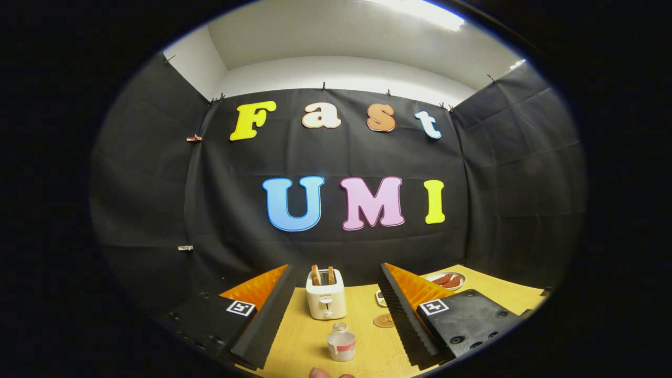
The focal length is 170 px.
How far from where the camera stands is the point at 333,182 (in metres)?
0.853

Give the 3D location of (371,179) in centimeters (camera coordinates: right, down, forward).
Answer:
(15.7, -10.0, 89.2)

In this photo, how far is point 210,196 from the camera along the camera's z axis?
0.730m

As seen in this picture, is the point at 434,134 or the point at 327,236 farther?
the point at 434,134

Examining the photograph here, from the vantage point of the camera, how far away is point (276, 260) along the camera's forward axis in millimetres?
730

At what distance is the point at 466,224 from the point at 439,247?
32.4cm

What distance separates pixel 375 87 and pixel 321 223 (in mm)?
1261

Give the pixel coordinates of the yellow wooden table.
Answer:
(299,336)

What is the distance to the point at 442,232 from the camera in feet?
3.037

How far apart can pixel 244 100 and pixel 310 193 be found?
896 millimetres

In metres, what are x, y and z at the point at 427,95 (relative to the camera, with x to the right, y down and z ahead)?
(0.814, -1.100, 1.218)

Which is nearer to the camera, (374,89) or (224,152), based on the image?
(224,152)

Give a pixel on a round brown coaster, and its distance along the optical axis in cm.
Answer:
(384, 321), 37.8 cm

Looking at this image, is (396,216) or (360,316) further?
(396,216)

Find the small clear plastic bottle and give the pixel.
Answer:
[341, 342]

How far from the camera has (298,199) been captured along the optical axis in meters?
0.809

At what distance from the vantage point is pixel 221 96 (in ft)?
2.881

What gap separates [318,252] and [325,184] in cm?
38.0

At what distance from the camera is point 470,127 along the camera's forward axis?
0.993 meters

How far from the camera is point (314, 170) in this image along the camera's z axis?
2.782ft
